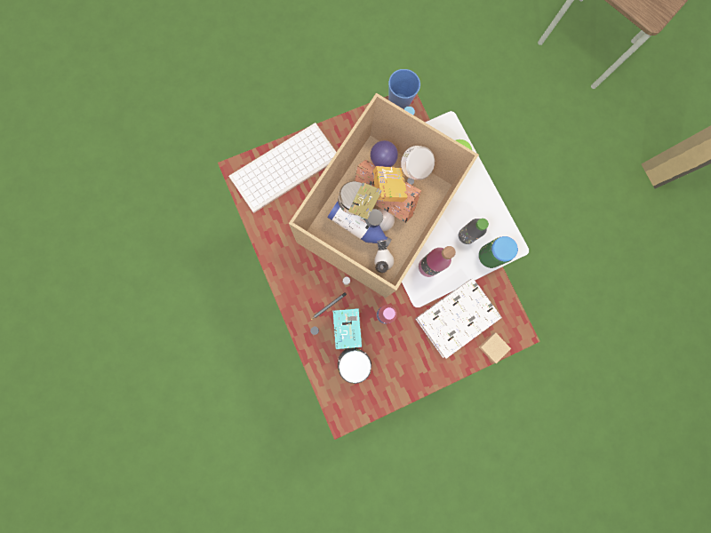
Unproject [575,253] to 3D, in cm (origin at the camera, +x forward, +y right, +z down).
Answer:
(223.7, 113.2, -6.6)

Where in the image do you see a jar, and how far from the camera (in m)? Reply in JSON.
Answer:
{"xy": [354, 365], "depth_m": 1.058}

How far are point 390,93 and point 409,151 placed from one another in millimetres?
244

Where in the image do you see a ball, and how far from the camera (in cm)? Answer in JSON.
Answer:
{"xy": [384, 154], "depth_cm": 112.6}

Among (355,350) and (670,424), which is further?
(670,424)

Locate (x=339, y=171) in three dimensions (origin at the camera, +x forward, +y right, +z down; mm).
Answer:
(1201, -43, -262)

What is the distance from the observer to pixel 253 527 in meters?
1.97

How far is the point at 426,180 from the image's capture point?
1292 mm

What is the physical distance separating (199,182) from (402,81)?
1.31 meters

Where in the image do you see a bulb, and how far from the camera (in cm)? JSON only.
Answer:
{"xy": [384, 254], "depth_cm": 116.1}

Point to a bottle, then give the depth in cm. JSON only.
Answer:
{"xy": [387, 314], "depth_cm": 112.8}

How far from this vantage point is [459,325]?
1.20m

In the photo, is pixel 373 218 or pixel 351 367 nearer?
pixel 351 367

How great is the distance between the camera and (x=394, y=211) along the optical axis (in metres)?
1.20

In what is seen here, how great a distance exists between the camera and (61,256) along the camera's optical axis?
2111mm

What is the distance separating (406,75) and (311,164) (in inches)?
14.75

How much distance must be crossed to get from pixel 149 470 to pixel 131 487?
105mm

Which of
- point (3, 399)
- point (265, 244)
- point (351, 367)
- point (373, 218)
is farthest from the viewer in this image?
point (3, 399)

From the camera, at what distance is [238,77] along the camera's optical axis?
7.534 ft

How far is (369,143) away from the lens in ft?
4.27

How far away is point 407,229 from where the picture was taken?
1.27 m
